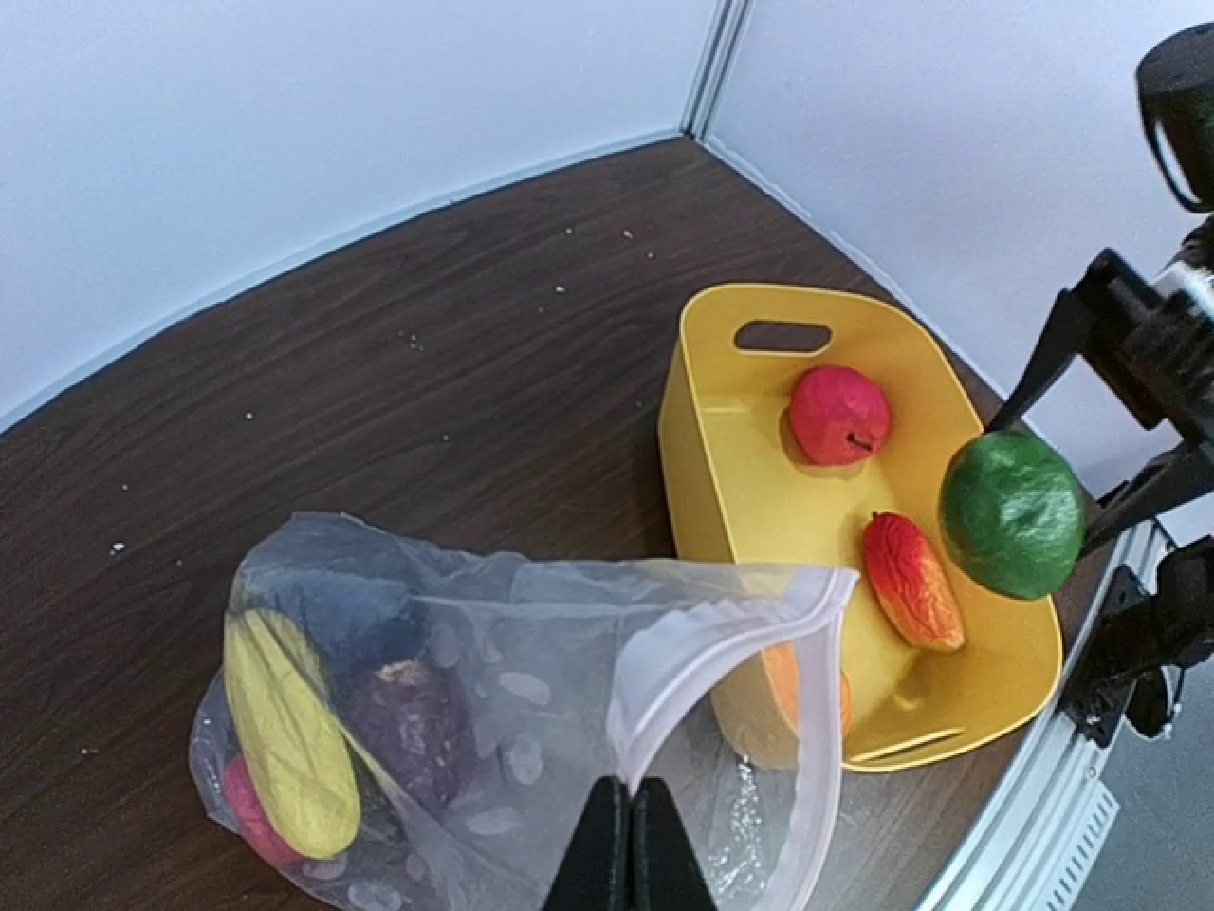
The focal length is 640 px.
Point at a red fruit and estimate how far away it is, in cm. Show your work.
Location: (841, 409)
Edge pixels: (840, 367), (840, 464)
Size in pixels = 464 - 367 = 97 px
Physical size ≈ 7.4 cm
Distance = focal length · physical size / size in pixels = 640 · 7.4 / 97 = 48.8 cm
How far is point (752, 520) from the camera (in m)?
0.45
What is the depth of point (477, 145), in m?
0.58
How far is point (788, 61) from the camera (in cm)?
63.4
